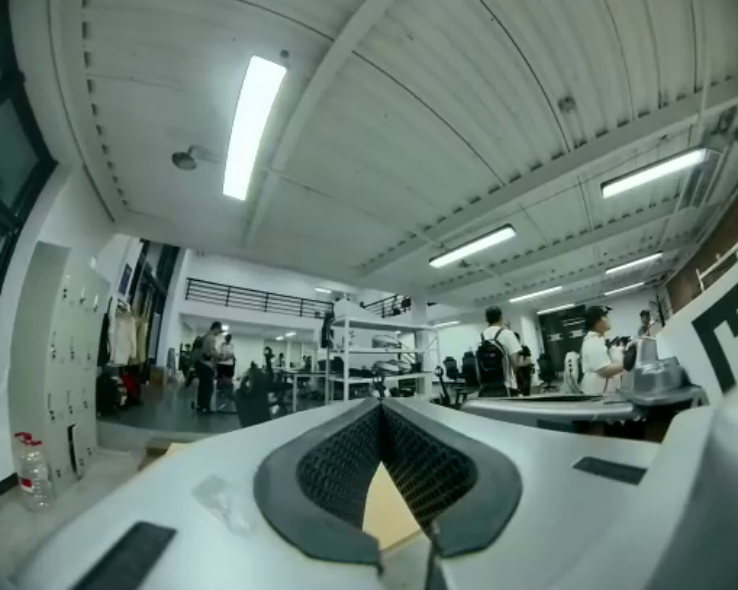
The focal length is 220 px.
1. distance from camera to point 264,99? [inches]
Its depth is about 32.7 in.
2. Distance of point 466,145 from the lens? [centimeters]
Around 145.0 cm.
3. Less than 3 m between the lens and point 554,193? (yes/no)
Yes
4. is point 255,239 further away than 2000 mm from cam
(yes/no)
Yes
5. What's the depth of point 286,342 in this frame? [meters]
I'd say 4.805 m.
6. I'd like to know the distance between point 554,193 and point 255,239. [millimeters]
3649 mm or so.
